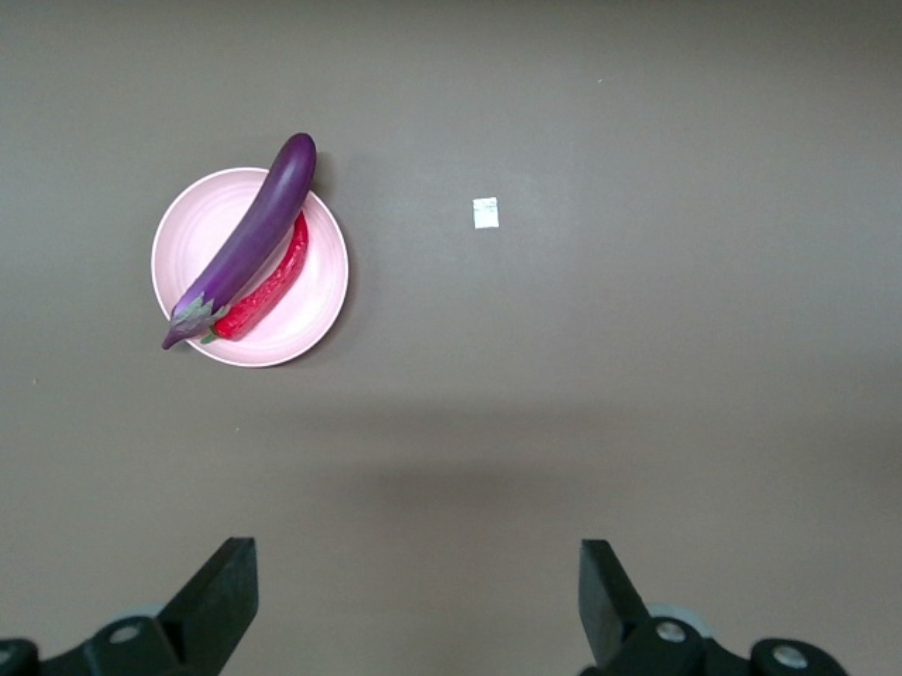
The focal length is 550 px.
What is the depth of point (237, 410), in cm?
58.6
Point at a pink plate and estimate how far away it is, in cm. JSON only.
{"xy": [202, 217], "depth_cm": 56.1}
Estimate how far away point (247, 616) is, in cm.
14.4
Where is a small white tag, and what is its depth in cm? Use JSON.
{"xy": [484, 207], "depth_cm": 56.2}
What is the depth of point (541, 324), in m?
0.572
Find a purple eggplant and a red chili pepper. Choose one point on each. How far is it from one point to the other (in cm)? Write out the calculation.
Purple eggplant: pixel (255, 238), depth ≈ 50.7 cm
Red chili pepper: pixel (258, 303), depth ≈ 55.0 cm
Difference in the image plane ≈ 5.9 cm
Depth difference = 55.0 - 50.7 = 4.3 cm
Total distance = sqrt(difference in the image plane^2 + depth difference^2) = sqrt(5.9^2 + 4.3^2) = 7.3 cm
